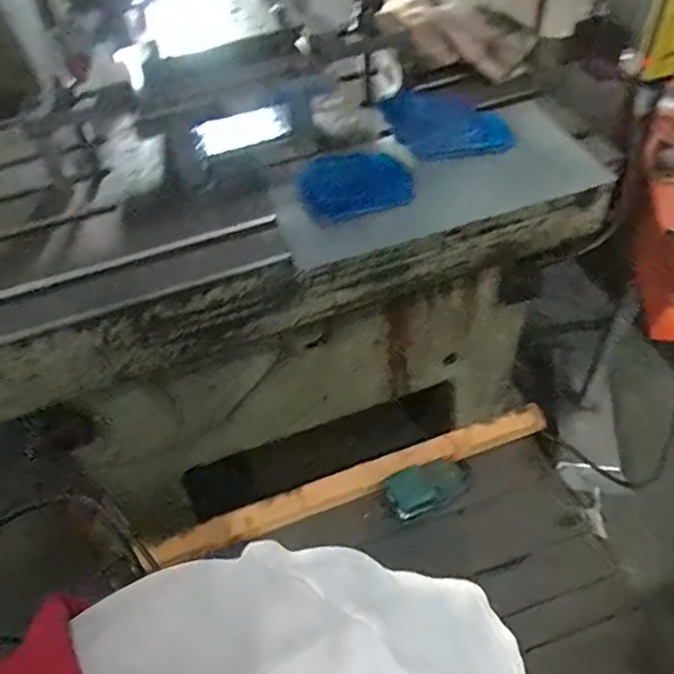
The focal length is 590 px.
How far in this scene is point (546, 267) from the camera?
1.084 metres

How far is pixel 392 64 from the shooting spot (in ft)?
3.132

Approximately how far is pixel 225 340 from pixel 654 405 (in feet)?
3.714

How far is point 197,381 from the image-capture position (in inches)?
39.56

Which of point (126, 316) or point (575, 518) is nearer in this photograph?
point (126, 316)

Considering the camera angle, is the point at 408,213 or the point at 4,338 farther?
the point at 408,213

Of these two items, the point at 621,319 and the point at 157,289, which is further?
the point at 621,319

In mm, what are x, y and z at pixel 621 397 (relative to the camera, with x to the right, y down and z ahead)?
(727, 154, 1501)

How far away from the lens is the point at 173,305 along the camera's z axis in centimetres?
80.1

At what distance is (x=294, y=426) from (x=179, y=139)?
24.40 inches

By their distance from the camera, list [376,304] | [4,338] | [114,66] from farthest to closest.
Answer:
[376,304]
[114,66]
[4,338]

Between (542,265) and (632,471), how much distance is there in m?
0.740

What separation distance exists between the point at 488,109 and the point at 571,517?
93.9cm

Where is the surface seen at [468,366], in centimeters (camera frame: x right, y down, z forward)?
(29.0, 6.6, 129.9)

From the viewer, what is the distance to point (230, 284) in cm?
80.9

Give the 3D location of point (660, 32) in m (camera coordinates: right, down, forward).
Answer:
(0.414, -0.390, 0.753)

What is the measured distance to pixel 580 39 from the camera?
243.3 centimetres

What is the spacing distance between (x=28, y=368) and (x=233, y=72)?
49.7 cm

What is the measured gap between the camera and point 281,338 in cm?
95.1

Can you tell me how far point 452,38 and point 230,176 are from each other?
0.456 m

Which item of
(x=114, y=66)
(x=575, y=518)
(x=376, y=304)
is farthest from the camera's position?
(x=575, y=518)

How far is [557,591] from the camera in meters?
1.274

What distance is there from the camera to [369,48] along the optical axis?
35.76 inches
